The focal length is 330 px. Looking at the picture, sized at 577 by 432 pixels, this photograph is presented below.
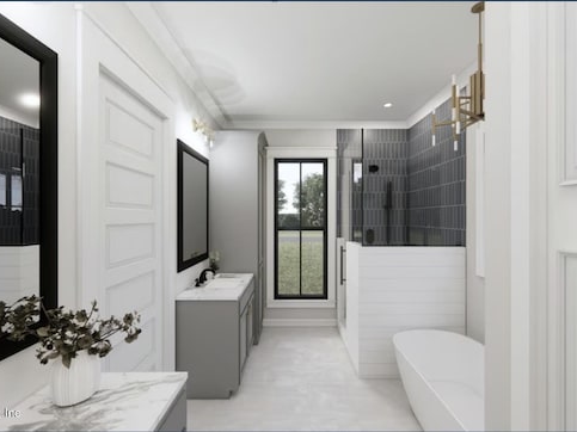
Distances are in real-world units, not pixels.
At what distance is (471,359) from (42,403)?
2596mm

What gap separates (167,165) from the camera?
2074 millimetres

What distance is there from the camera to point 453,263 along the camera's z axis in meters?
2.70

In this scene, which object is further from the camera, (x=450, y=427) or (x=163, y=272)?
(x=163, y=272)

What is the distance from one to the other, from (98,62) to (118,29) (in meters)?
0.80

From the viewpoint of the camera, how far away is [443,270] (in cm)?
270

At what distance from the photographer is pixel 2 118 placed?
95 cm

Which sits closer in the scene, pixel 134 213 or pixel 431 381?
pixel 134 213

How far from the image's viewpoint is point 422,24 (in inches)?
18.6

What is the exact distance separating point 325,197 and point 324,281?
3.50 feet

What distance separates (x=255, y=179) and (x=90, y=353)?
2.52 metres

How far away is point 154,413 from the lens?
101cm

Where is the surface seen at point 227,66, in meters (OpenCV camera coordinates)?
(-0.10, -0.25, 0.56)

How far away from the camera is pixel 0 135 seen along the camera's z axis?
3.10 ft

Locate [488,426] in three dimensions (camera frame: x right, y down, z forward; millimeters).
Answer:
(285, 301, 466)

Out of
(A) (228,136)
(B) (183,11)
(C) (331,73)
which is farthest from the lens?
(A) (228,136)

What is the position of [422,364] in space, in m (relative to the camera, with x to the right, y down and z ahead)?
(1.03, 1.14, 2.51)

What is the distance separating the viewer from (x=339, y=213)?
160 inches

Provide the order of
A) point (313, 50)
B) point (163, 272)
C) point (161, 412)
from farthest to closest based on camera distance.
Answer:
point (163, 272) → point (161, 412) → point (313, 50)

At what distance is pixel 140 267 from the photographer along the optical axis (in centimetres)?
177

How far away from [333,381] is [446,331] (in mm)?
1020

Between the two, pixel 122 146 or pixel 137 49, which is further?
pixel 122 146

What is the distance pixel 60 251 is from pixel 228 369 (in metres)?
1.71
